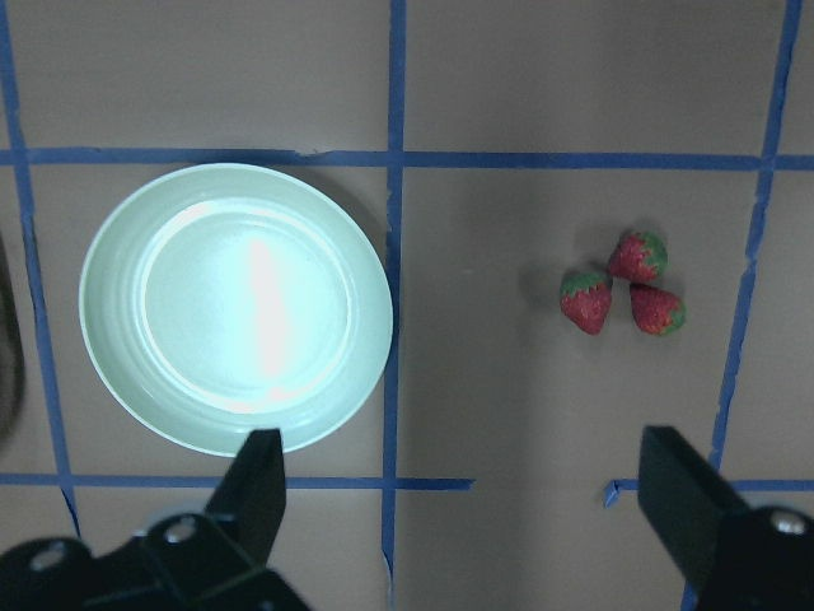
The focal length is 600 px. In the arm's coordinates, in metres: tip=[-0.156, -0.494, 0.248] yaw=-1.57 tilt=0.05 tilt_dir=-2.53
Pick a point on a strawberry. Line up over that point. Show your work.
Strawberry: at (583, 292)
Going straight down, the gripper lands at: (432, 272)
Error right in the image ~ 0.094 m
Error up in the image ~ -0.010 m
Image right, in the arm's axes = (cos(yaw), sin(yaw)) = (cos(-1.57), sin(-1.57)) = (0.001, -1.000)
Image up, in the arm's axes = (-sin(yaw), cos(yaw)) = (1.000, 0.001)
Move = error right * image right + error up * image up = 0.094 * (0.001, -1.000) + (-0.010) * (1.000, 0.001) = (-0.010, -0.094) m
Goal = tip + move = (-0.156, -0.494) + (-0.010, -0.094) = (-0.166, -0.588) m
Length of the move = sqrt((-0.010)**2 + (-0.094)**2) = 0.095 m
Lined up before moving (within 0.02 m)? 0.095 >= 0.02, so no
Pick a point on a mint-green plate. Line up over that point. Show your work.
Mint-green plate: at (235, 308)
Going straight down, the gripper lands at: (432, 272)
Error right in the image ~ -0.132 m
Error up in the image ~ -0.021 m
Image right, in the arm's axes = (cos(yaw), sin(yaw)) = (cos(-1.57), sin(-1.57)) = (0.001, -1.000)
Image up, in the arm's axes = (-sin(yaw), cos(yaw)) = (1.000, 0.001)
Move = error right * image right + error up * image up = -0.132 * (0.001, -1.000) + (-0.021) * (1.000, 0.001) = (-0.021, 0.132) m
Goal = tip + move = (-0.156, -0.494) + (-0.021, 0.132) = (-0.177, -0.362) m
Length of the move = sqrt((-0.021)**2 + 0.132**2) = 0.134 m
Lined up before moving (within 0.02 m)? 0.134 >= 0.02, so no
